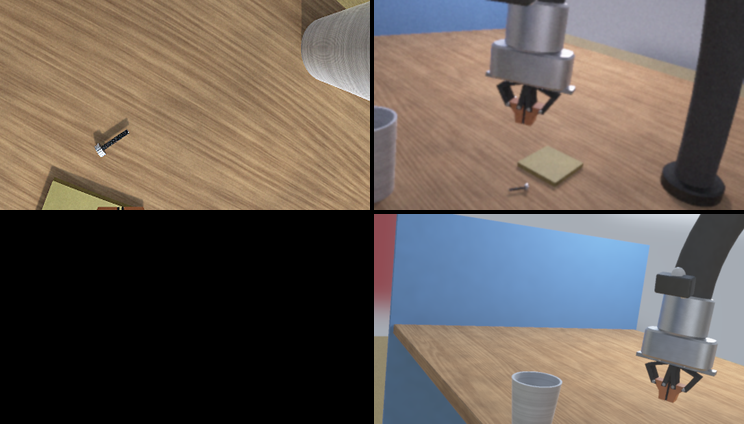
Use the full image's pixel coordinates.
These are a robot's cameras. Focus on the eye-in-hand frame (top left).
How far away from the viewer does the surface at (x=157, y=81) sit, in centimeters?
25.1 centimeters
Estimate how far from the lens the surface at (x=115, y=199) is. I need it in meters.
0.257 meters
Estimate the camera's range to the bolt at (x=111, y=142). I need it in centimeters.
24.4 centimeters
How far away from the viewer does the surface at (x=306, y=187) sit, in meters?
0.290 meters
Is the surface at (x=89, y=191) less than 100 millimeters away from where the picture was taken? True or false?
false
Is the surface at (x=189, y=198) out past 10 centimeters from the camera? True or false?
true
